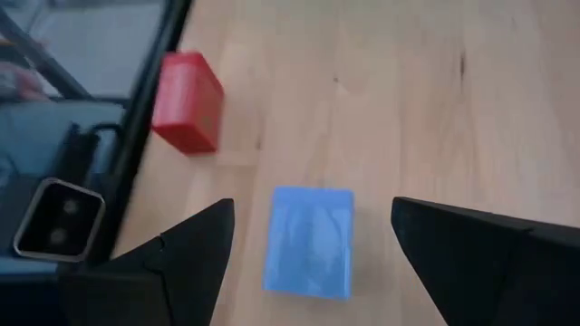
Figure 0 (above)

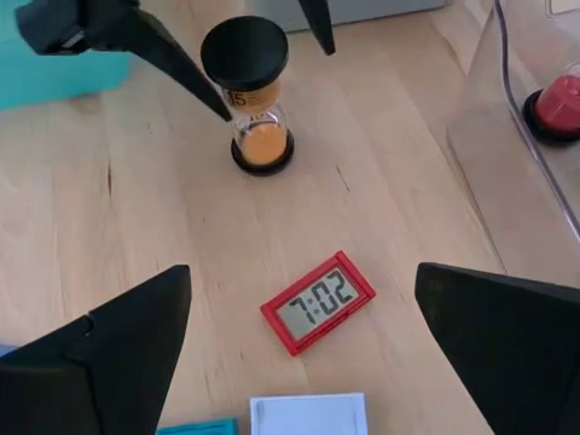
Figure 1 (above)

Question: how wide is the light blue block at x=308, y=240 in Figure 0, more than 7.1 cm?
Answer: no

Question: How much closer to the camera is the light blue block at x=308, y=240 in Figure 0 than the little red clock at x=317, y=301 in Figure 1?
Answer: 8.7 cm

